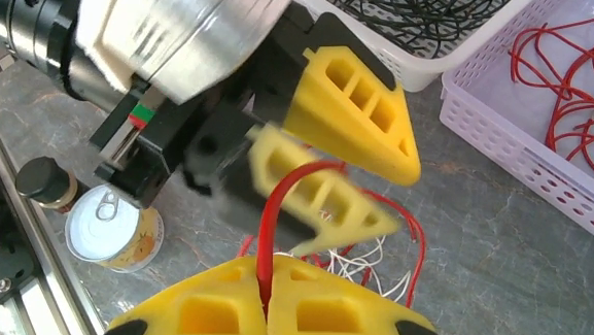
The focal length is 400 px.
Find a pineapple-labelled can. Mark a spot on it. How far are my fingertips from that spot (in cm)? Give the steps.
Where the fingertips would meet: pixel (271, 276), depth ≈ 9.3 cm
Pineapple-labelled can: pixel (115, 235), depth ≈ 36.9 cm
Ahead = object depth - fingertip depth = 36.9 - 9.3 = 27.6 cm
Right of the fingertips ≈ -14.2 cm
Down from the fingertips ≈ 6.7 cm
Total distance = sqrt(ahead^2 + right^2 + down^2) = sqrt(27.6^2 + (-14.2)^2 + 6.7^2) = 31.8 cm
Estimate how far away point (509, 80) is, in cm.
43.9
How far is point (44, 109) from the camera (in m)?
0.543
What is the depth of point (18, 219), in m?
0.461
